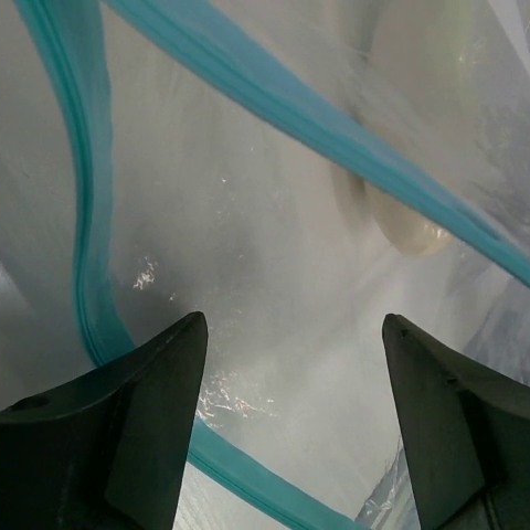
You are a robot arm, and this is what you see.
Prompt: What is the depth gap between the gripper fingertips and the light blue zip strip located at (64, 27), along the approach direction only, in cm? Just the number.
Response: 3.5

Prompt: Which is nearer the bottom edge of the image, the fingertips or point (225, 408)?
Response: point (225, 408)

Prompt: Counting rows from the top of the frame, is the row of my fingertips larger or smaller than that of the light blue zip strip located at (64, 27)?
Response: larger

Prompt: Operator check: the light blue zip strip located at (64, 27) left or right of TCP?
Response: left

